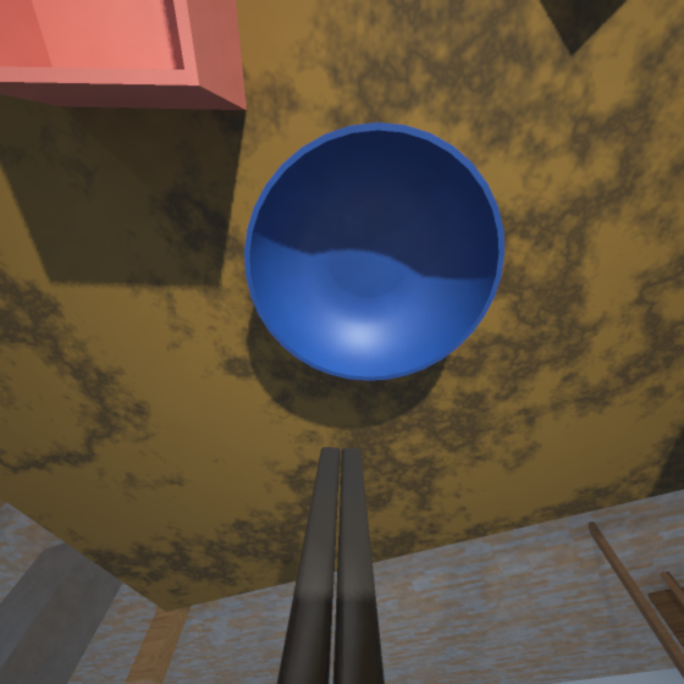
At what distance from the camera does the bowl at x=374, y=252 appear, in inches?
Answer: About 8.7 inches
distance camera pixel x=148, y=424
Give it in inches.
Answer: About 12.0 inches
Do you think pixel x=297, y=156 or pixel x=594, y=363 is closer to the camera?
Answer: Pixel x=297, y=156
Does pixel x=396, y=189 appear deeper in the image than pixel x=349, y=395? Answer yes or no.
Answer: No
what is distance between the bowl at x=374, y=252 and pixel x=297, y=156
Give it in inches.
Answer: About 3.2 inches
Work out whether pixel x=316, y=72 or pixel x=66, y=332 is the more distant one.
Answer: Pixel x=66, y=332
